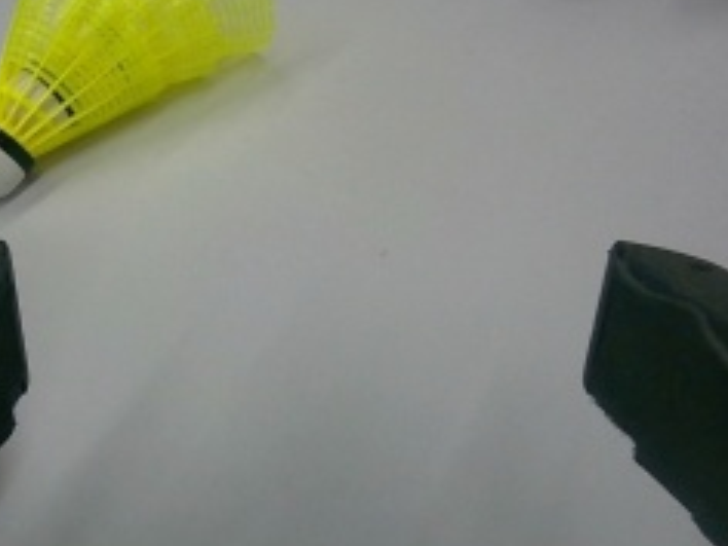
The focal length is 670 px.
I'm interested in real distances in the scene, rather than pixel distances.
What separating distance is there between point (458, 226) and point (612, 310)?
108 millimetres

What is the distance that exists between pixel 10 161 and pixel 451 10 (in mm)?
197

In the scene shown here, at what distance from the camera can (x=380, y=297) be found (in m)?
0.183

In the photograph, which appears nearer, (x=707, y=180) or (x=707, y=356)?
(x=707, y=356)

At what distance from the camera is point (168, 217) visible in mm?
216

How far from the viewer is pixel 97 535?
0.135 m

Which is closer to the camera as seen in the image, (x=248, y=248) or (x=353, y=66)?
(x=248, y=248)

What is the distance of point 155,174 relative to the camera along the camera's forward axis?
235 millimetres

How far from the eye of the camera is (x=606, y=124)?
0.233 m

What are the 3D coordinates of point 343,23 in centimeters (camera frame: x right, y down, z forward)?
(-1.0, -11.3, 30.9)

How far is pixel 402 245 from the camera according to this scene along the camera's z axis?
19.7 centimetres

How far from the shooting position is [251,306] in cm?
18.3

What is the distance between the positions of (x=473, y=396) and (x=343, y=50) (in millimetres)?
183

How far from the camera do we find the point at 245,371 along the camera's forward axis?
0.545 feet

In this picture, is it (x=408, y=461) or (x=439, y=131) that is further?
(x=439, y=131)

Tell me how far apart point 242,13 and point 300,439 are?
188 mm

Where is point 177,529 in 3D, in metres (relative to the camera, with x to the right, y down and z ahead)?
(-0.039, 0.054, 0.136)

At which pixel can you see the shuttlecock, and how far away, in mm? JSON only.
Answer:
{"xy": [121, 50], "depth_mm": 239}
